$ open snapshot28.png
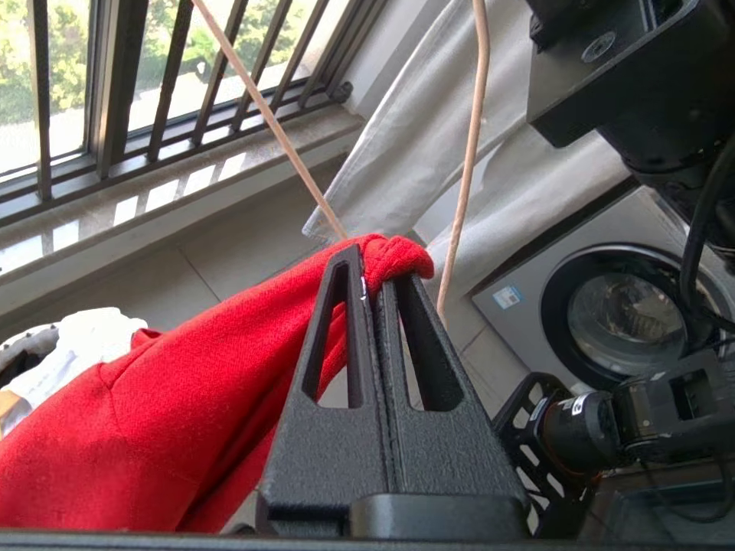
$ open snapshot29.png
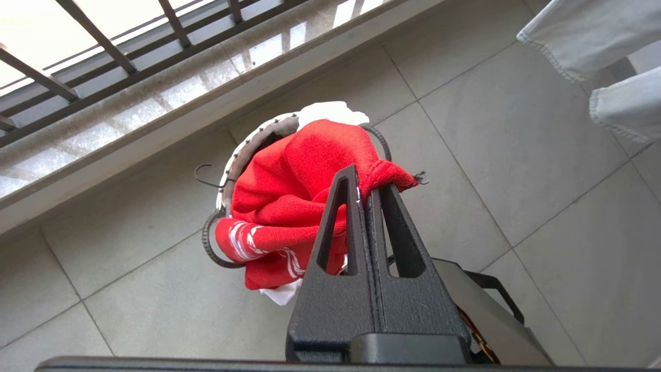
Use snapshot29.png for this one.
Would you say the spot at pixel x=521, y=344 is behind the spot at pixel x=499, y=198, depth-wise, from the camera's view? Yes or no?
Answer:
No.
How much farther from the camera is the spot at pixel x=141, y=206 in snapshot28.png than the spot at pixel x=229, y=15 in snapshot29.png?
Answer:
37.6 centimeters.
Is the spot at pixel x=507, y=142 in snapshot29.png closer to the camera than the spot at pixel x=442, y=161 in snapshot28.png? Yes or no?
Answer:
No.
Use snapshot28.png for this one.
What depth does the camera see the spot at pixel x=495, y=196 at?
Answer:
89.4 centimeters.
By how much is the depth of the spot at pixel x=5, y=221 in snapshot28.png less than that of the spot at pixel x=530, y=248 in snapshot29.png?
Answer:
23.4 centimeters.
